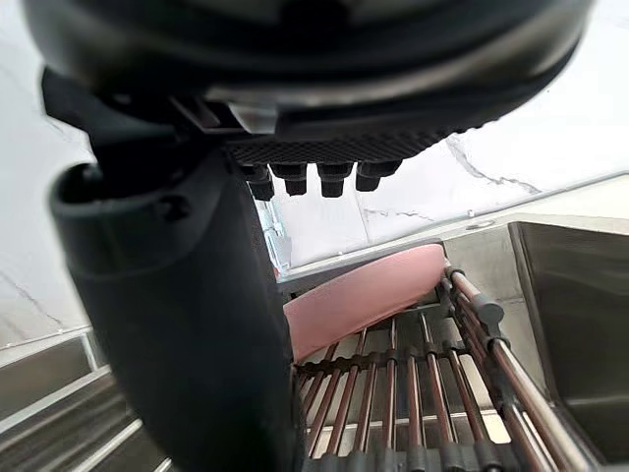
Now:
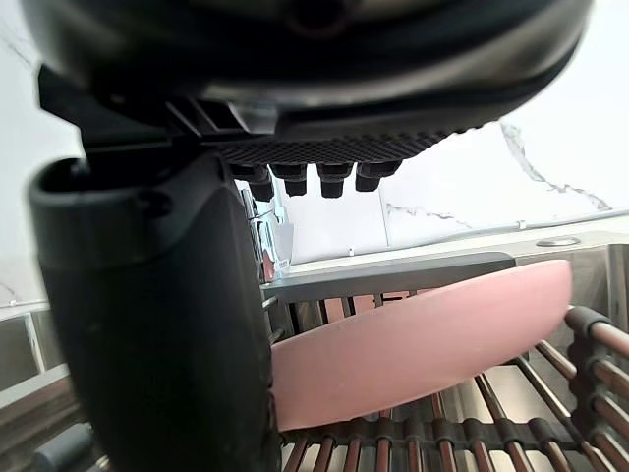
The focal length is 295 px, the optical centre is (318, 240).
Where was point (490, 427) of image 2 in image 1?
[423, 349]
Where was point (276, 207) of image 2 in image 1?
[275, 223]
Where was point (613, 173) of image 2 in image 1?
[538, 163]
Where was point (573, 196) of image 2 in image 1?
[508, 185]
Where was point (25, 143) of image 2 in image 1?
hidden
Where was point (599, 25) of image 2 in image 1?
hidden
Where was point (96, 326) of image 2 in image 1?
on the gripper
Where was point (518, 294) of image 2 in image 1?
[410, 260]
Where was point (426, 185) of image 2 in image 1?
[392, 190]
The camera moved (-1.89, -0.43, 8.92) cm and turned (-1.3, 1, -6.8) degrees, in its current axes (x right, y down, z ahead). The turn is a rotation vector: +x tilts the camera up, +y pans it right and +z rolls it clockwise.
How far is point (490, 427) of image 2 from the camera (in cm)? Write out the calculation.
Match in image 1: (423, 349)
Lens distortion: small
Corrected for the turn = (423, 349) rotated by (1.3, -1, 6.8) degrees = (403, 352)
Shift in x = 403 - 490 = -87 px
Pixels from centre = 403 - 318 = 85 px
Depth = (focal length * move right - pixels from centre * move ahead) / shift = (295 * (-1.89) - 85 * 8.92) / (-87) = (-557.55 - 758.2) / (-87) = -1315.75 / (-87) = 15.1 cm
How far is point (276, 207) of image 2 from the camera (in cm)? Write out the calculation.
Match in image 1: (275, 223)
Lens distortion: small
Corrected for the turn = (275, 223) rotated by (1.3, -1, 6.8) degrees = (272, 211)
Shift in x = 272 - 276 = -4 px, too small to triangulate
Estimated depth ≈ 36.6 cm
